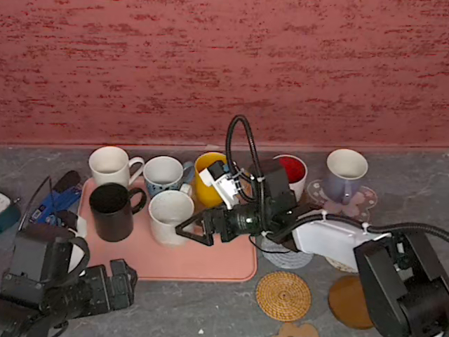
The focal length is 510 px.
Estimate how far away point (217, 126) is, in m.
1.23
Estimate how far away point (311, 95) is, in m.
1.14
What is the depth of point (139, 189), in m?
1.07
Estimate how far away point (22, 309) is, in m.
0.54
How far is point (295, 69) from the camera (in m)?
1.09
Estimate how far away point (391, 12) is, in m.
0.98
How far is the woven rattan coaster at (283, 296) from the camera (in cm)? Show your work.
Edge pixels: (265, 314), (301, 278)
Physical size ~ 10.4 cm
Size in the image = sqrt((301 - 265)**2 + (314 - 278)**2) = 51 px
Distance from the camera = focal length * physical size / size in the image = 510 * 10.4 / 51 = 104.0 cm
